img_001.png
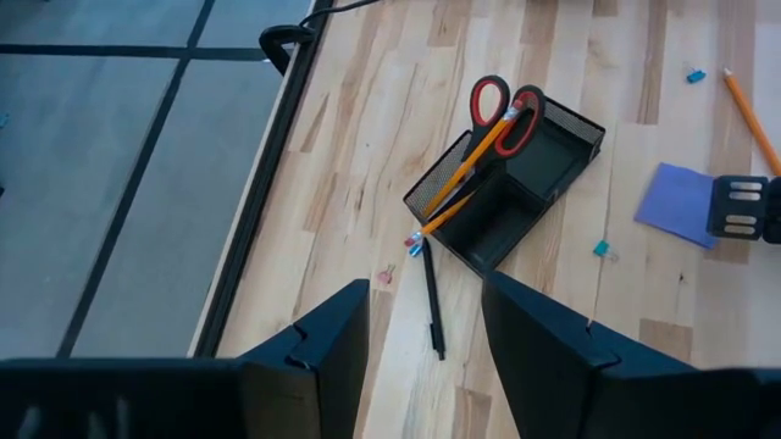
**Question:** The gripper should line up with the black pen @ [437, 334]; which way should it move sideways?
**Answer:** right

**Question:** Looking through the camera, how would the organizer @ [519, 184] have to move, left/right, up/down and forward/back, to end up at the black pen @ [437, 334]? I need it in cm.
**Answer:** left by 9.0 cm / down by 17.1 cm / forward by 1.1 cm

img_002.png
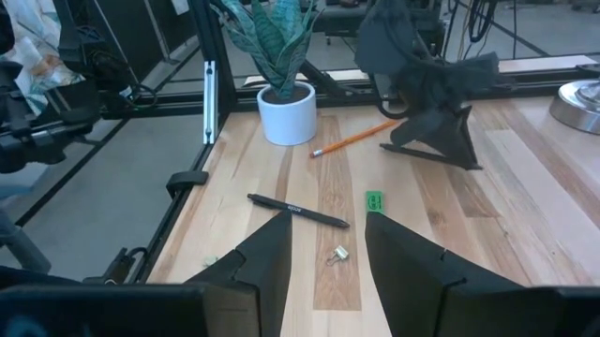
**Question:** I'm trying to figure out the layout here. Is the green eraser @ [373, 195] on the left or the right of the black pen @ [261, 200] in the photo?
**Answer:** right

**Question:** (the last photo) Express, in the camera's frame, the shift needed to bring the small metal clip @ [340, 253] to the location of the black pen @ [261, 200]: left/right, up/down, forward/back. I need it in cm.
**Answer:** left by 9.7 cm / up by 5.1 cm / forward by 7.1 cm

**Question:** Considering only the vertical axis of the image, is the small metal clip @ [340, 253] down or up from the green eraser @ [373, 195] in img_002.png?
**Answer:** down

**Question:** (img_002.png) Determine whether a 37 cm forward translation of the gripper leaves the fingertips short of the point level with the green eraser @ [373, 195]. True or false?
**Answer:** false

